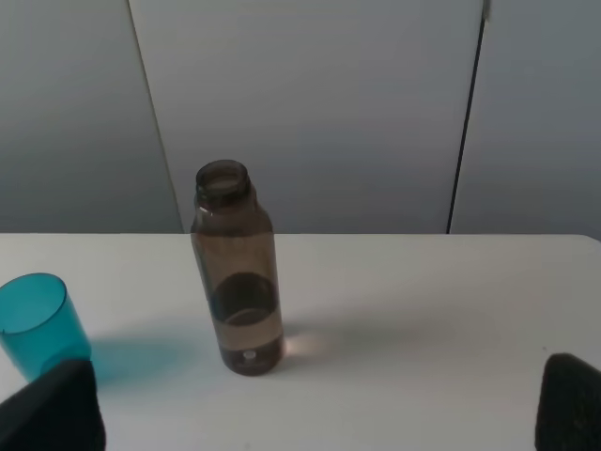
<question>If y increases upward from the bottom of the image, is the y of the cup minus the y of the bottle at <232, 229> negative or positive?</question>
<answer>negative</answer>
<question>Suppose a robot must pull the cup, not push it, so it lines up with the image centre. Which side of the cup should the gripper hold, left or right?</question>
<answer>right</answer>
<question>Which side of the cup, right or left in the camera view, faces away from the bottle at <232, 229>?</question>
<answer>left</answer>
